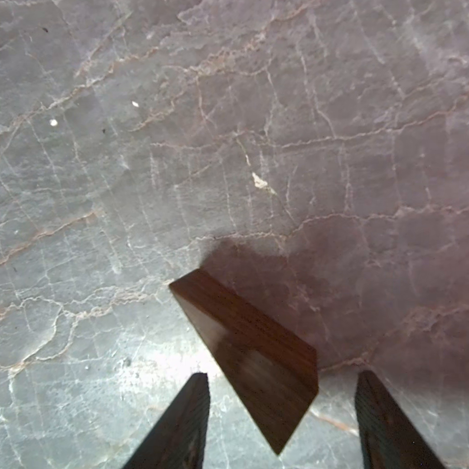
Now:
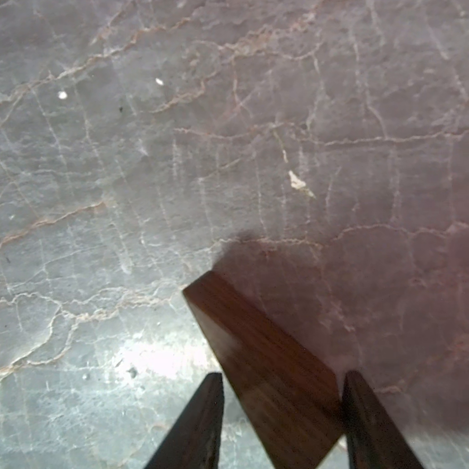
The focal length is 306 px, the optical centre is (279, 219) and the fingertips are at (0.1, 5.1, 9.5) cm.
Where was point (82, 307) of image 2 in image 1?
[80, 306]
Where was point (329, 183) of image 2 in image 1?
[287, 181]
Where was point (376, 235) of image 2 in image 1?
[333, 224]
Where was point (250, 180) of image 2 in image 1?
[219, 183]
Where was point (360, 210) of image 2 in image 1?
[317, 202]
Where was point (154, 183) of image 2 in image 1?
[136, 193]
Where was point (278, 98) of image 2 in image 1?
[238, 109]
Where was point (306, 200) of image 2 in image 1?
[269, 197]
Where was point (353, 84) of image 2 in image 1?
[302, 92]
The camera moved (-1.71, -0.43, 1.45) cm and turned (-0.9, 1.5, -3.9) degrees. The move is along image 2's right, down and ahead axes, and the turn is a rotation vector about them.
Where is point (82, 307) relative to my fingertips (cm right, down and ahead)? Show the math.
Match in image 1: (80, 306)
Lens distortion: small
Without the rotation = (80, 306) rotated by (0.9, -1.5, 3.9) degrees = (64, 288)
Disparity in y = 288 - 307 = -19 px
Pixels from centre = 288 - 219 = 69 px
Depth = (focal length * move down - pixels from centre * move ahead) / disparity = (306 * (-0.43) - 69 * 1.45) / (-19) = (-131.58 - 100.05) / (-19) = -231.63 / (-19) = 12.2 cm
Right of the camera: about -7.9 cm
Down from the camera: about 3.3 cm
Offset = (right, down, depth) - fingertips = (-7.9, 3.3, 12.2) - (0.1, 5.1, 9.5) = (-8.0, -1.8, 2.7) cm
Is that point where the fingertips would close? no
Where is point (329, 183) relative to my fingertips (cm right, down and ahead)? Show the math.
Match in image 1: (287, 181)
Lens distortion: small
Without the rotation = (287, 181) rotated by (0.9, -1.5, 3.9) degrees = (282, 176)
Disparity in x = 282 - 329 = -47 px
Pixels from centre = 282 - 279 = 3 px
Depth = (focal length * move right - pixels from centre * move ahead) / disparity = (306 * (-1.71) - 3 * 1.45) / (-47) = (-523.26 - 4.35) / (-47) = -527.61 / (-47) = 11.2 cm
Right of the camera = (x - centre x) * depth / focal length = (329 - 279) * 11.2 / 306 = 1.8 cm
Down from the camera = (y - centre y) * depth / focal length = (183 - 219) * 11.2 / 306 = -1.3 cm
Offset = (right, down, depth) - fingertips = (1.8, -1.3, 11.2) - (0.1, 5.1, 9.5) = (1.7, -6.4, 1.7) cm
Is that point where the fingertips would close? no
